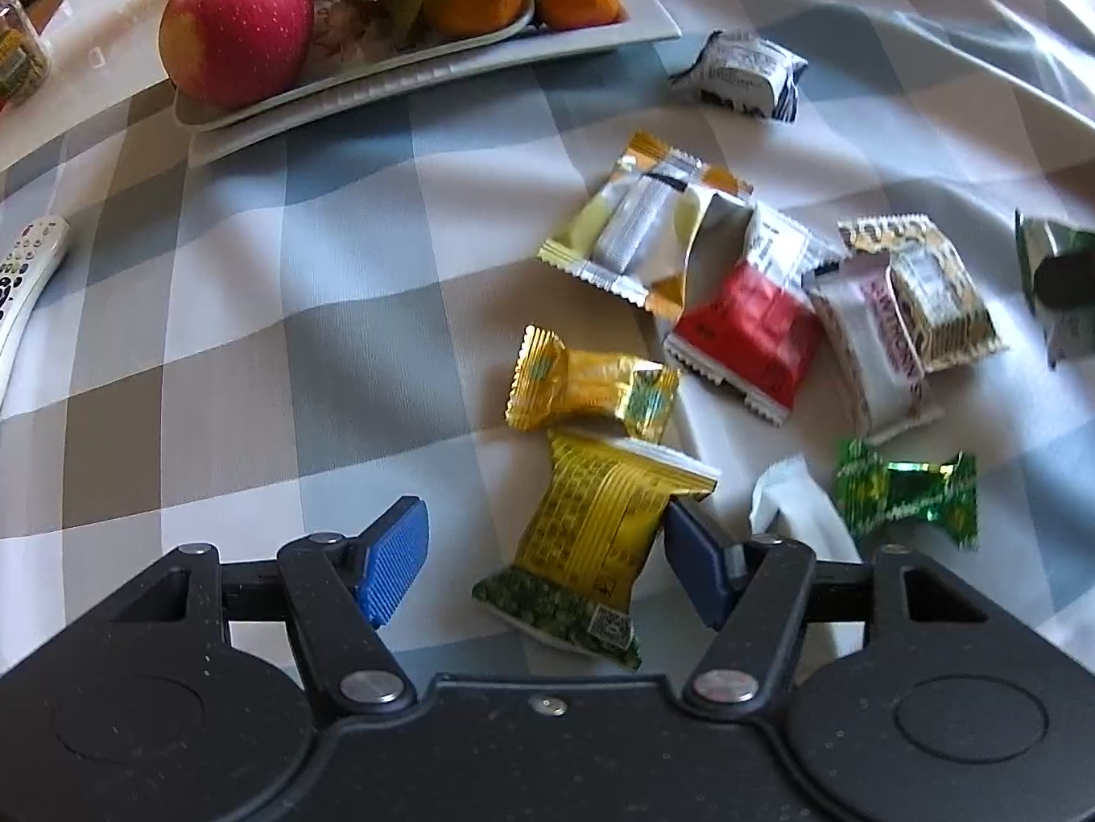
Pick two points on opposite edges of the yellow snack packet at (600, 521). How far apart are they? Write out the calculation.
Actual span ≈ 6.4 cm
Edges: (548, 644), (635, 440)
Span in pixels = √((635 - 548)² + (644 - 440)²) = 222 px
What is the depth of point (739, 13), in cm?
27.7
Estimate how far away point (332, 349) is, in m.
0.208
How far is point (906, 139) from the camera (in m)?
0.238
